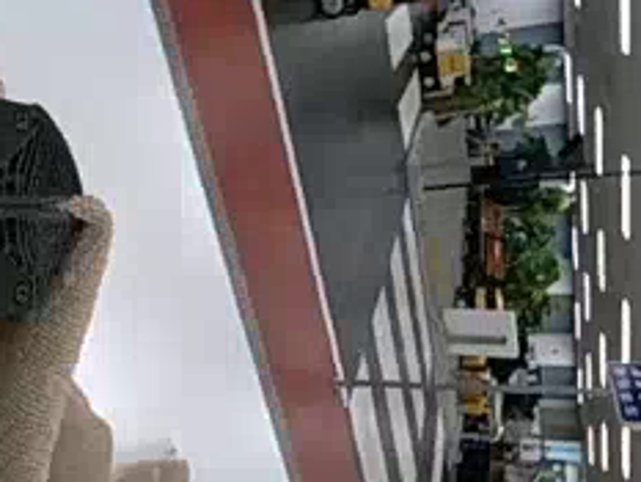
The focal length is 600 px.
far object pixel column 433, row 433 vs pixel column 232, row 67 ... pixel column 433, row 433
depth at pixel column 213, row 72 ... 2.39 m
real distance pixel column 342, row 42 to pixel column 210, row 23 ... 2.28 m
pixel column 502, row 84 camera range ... 8.78 m
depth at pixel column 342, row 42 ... 4.51 m
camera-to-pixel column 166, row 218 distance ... 0.55 m
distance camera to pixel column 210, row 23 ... 2.41 m
